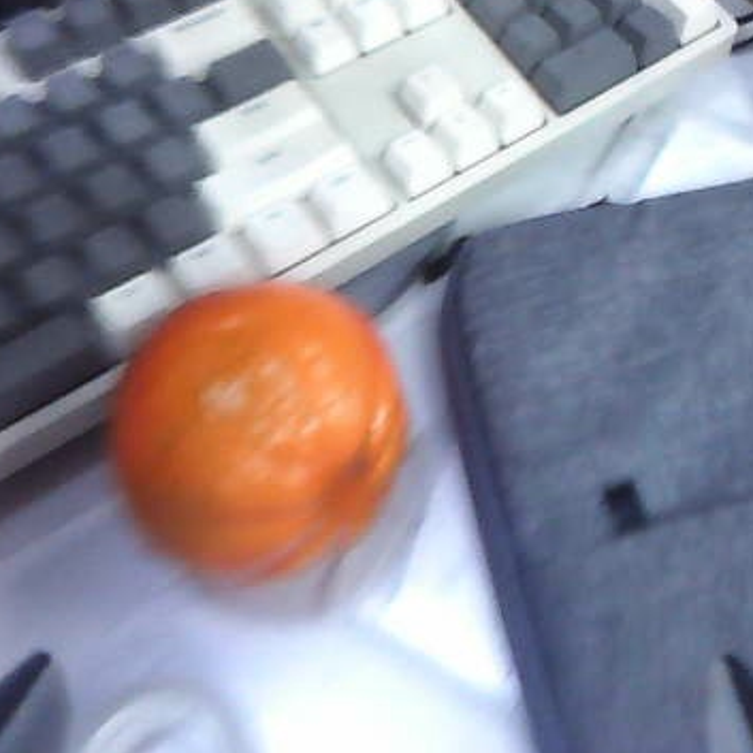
Starting from the orange located at (257, 427), which way in the image do you go to reach the keyboard located at (205, 131): up or down?
up
Would the orange located at (257, 427) have to shift to the right or to the left to be centred horizontally in the shot?
right
From the camera's view, is the gripper positioned to the right of the keyboard located at (205, 131)? Reply YES or NO.
YES
